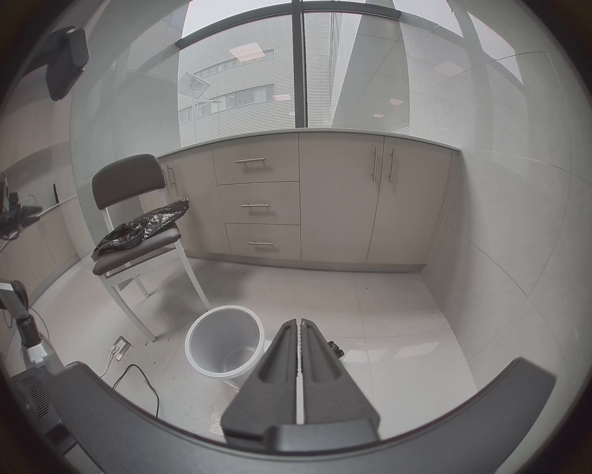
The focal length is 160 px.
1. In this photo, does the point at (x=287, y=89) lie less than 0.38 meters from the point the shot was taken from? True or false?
false
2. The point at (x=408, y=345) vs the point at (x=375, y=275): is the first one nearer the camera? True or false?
true
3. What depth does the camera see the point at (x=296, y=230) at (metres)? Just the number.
0.847
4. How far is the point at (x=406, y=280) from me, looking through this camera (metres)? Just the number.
0.870
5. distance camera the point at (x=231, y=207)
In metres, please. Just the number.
0.839
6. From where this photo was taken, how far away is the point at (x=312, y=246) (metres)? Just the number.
0.876
